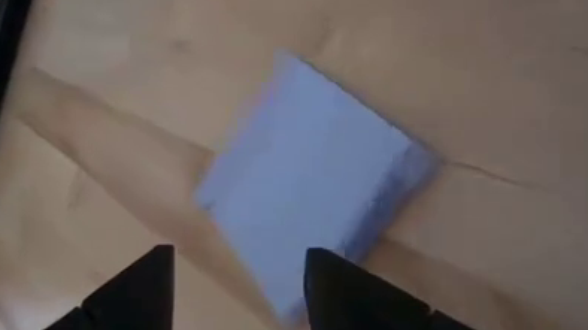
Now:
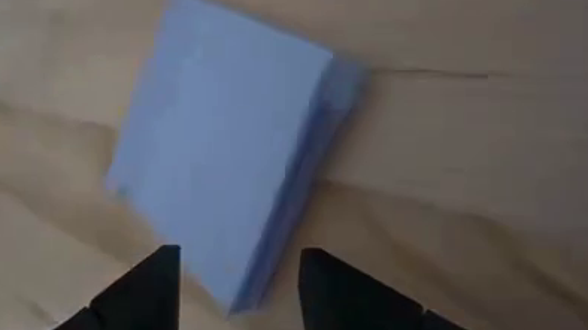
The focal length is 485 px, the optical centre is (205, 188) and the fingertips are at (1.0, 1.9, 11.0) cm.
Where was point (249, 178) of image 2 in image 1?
[324, 222]
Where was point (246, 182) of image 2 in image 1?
[320, 225]
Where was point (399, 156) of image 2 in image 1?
[448, 230]
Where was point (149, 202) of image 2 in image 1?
[231, 223]
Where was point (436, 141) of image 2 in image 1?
[479, 225]
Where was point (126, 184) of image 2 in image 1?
[212, 202]
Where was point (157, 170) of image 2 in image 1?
[244, 199]
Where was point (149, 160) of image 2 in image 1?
[239, 188]
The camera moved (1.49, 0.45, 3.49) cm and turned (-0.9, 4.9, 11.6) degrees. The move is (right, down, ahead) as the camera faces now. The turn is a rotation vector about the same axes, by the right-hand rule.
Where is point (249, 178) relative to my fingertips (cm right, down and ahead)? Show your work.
Same point in image 1: (324, 222)
Lens distortion: small
With the camera's turn undone = (324, 222) rotated by (0.9, -4.9, -11.6) degrees = (285, 194)
Parallax in x = 285 - 249 = 36 px
Pixels from centre = 285 - 205 = 80 px
Depth = (focal length * move right - pixels from centre * move ahead) / parallax = (485 * 1.49 - 80 * 3.49) / 36 = (722.65 - 279.2) / 36 = 443.45 / 36 = 12.3 cm
Right of the camera = (x - centre x) * depth / focal length = (249 - 205) * 12.3 / 485 = 1.1 cm
Down from the camera = (y - centre y) * depth / focal length = (178 - 188) * 12.3 / 485 = -0.3 cm
From the fingertips = (right, down, depth) - fingertips = (1.1, -0.3, 12.3) - (1.0, 1.9, 11.0) = (0.1, -2.2, 1.3) cm
If I closed now, would that point be between the fingertips? no
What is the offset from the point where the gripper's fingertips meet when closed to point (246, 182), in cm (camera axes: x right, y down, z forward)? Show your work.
Same point in image 1: (320, 225)
Lens distortion: small
With the camera's turn undone = (320, 225) rotated by (0.9, -4.9, -11.6) degrees = (281, 198)
Parallax in x = 281 - 246 = 35 px
Pixels from centre = 281 - 205 = 76 px
Depth = (focal length * move right - pixels from centre * move ahead) / parallax = (485 * 1.49 - 76 * 3.49) / 35 = (722.65 - 265.24) / 35 = 457.41 / 35 = 13.1 cm
Right of the camera = (x - centre x) * depth / focal length = (246 - 205) * 13.1 / 485 = 1.1 cm
Down from the camera = (y - centre y) * depth / focal length = (182 - 188) * 13.1 / 485 = -0.2 cm
From the fingertips = (right, down, depth) - fingertips = (1.1, -0.2, 13.1) - (1.0, 1.9, 11.0) = (0.1, -2.1, 2.1) cm
If I closed now, would that point be between the fingertips? no
